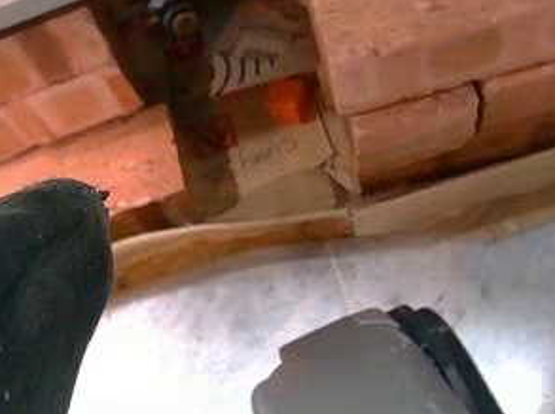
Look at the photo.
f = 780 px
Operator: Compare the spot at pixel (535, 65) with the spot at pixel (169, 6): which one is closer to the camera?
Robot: spot at pixel (535, 65)
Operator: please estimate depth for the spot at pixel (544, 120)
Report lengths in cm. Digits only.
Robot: 57.0
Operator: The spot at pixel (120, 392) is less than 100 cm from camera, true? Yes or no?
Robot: yes
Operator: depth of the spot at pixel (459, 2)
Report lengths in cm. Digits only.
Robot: 48.0
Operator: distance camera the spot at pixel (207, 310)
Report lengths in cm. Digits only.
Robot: 62.2
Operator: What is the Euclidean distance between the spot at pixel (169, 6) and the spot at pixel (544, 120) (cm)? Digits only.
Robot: 36.5
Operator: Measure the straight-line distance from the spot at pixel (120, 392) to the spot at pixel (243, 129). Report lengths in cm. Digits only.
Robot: 24.3
